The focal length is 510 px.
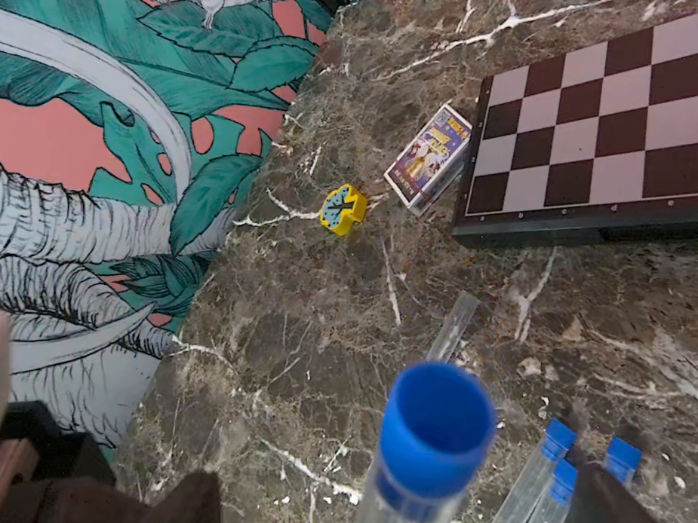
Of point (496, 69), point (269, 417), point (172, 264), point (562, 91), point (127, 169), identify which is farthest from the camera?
point (172, 264)

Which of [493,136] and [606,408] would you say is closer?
[606,408]

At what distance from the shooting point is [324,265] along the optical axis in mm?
533

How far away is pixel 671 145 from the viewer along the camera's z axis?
0.943 ft

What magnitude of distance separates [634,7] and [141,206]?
605mm

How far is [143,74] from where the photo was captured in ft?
2.155

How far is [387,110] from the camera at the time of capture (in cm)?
55.7

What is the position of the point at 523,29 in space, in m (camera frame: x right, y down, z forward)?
(0.166, -0.206, 0.451)

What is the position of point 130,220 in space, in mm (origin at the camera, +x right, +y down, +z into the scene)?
(-282, -54, 685)

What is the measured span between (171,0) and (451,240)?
50.1 cm

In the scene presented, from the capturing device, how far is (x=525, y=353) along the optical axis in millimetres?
341

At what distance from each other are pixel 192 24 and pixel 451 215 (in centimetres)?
46.9

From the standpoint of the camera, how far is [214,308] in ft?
2.143

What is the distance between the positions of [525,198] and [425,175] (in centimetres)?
11.7

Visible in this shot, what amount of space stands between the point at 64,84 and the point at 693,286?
26.01 inches

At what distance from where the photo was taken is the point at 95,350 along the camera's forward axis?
0.691 metres

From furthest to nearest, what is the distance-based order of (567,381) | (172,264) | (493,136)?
(172,264) → (493,136) → (567,381)

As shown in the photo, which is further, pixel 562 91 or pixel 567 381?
pixel 562 91

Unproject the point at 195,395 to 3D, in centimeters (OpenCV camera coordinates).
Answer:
(-17.0, 13.7, 60.6)

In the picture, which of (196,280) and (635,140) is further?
(196,280)

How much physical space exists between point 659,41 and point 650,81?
0.098 feet

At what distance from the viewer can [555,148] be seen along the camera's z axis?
34.7 centimetres

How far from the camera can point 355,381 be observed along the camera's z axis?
0.442 meters
